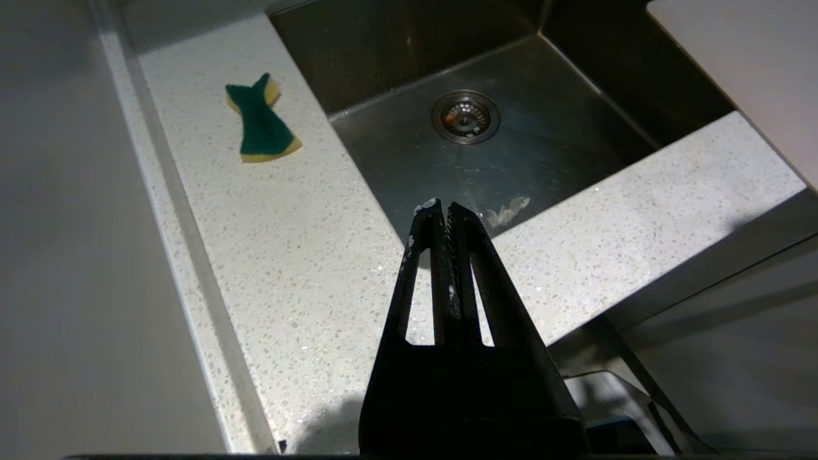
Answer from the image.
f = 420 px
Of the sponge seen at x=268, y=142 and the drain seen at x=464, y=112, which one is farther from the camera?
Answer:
The drain is further away.
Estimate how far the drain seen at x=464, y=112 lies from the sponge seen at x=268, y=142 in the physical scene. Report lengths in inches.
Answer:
15.8 inches
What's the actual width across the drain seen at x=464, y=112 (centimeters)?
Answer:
Somewhere near 11.4 centimeters.
